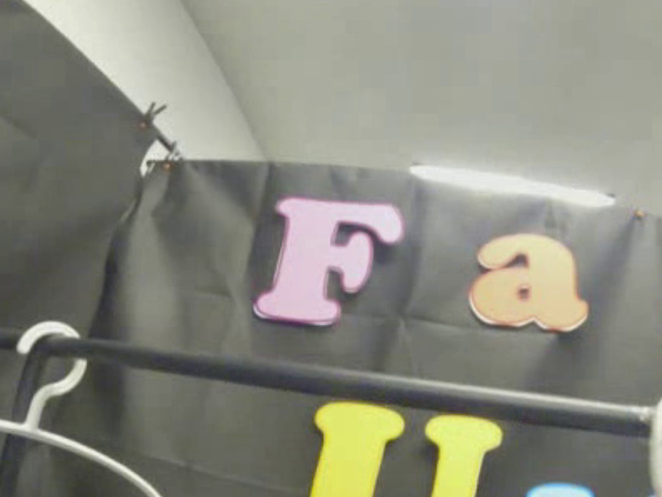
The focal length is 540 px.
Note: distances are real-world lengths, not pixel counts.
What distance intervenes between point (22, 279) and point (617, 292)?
1.113m

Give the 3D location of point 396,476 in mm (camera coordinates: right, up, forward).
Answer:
(111, -381, 736)

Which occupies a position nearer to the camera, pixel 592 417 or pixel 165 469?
pixel 592 417

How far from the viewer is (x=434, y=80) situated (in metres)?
2.492

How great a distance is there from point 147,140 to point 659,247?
1237 mm

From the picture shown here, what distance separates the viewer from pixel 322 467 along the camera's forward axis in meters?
0.747

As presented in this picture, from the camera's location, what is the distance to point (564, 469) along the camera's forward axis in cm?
73.0

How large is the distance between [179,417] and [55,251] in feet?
1.489

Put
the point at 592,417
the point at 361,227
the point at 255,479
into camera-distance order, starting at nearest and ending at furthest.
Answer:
the point at 592,417 < the point at 255,479 < the point at 361,227

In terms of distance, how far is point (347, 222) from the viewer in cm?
111.3

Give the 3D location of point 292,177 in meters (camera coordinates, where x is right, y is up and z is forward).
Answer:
(-0.082, 0.187, 1.219)

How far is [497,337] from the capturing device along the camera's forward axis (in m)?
0.925

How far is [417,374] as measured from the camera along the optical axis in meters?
0.901

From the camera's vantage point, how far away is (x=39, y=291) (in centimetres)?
89.5

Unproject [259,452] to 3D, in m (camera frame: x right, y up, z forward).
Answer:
(-0.109, -0.370, 0.789)

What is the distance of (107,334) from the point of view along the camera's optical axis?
96.8cm

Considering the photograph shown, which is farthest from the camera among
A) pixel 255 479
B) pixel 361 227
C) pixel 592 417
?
pixel 361 227

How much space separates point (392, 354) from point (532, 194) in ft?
1.732

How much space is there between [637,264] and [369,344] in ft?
1.893

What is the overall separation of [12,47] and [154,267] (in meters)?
0.644

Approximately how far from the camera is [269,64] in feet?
8.353

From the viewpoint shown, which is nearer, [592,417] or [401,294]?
[592,417]

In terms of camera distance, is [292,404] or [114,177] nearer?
[292,404]
